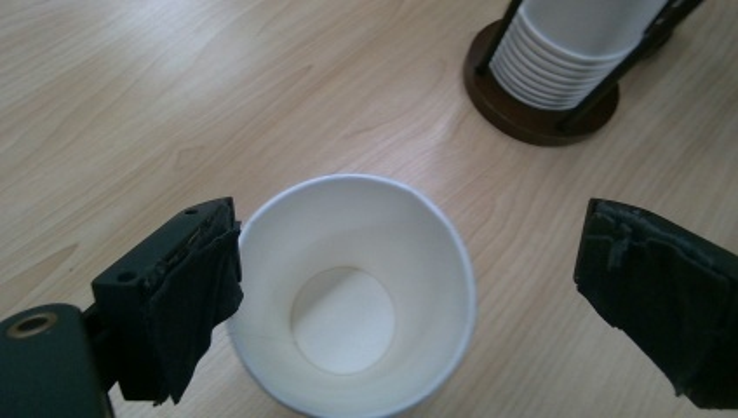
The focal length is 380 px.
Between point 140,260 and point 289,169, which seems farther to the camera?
point 289,169

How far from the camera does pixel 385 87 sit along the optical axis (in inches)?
10.11

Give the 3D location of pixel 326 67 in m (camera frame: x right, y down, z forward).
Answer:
(-0.029, -0.098, 0.260)

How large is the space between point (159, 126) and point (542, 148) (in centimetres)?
24.3

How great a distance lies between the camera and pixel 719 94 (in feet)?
0.92

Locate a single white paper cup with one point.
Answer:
(352, 302)

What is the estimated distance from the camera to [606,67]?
0.21 metres

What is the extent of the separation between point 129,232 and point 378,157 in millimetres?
146

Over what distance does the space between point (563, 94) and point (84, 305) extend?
0.950ft

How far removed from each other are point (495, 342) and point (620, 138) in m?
0.17

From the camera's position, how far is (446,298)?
128 millimetres

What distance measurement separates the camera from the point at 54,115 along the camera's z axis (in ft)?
0.75

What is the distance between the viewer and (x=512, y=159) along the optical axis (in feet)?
0.80

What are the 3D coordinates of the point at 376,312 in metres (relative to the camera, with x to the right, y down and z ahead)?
(0.004, 0.054, 0.196)

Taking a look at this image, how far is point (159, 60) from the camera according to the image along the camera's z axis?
0.25 m

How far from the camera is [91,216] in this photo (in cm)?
20.5

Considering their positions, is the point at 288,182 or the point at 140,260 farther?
the point at 288,182
